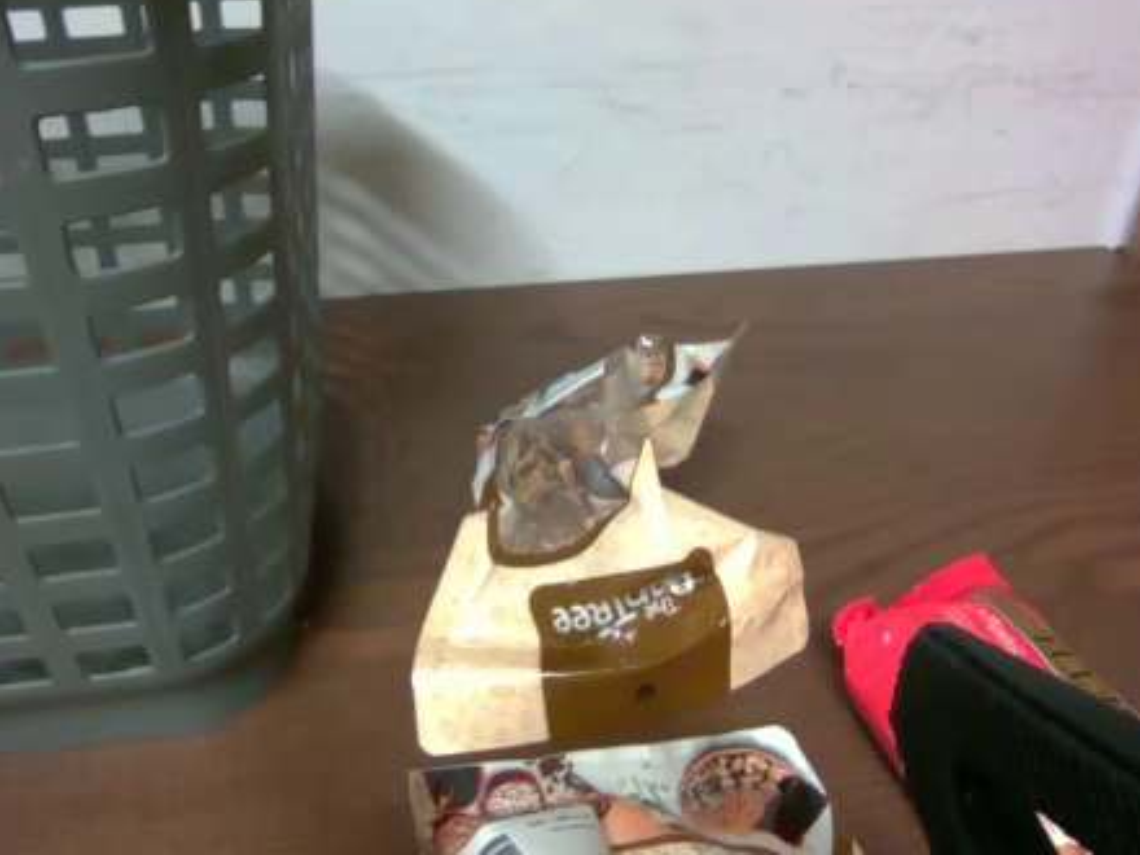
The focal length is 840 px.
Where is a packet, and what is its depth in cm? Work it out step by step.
Pixel: (713, 794)
Edge pixels: (410, 791), (825, 791)
Size in pixels = 825 - 410 = 415 px
True size: about 13.0 cm
Depth = focal length * true size / size in pixels = 840 * 13.0 / 415 = 26.3 cm
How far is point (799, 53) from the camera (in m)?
0.559
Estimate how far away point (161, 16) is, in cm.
17.0
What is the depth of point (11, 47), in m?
0.159
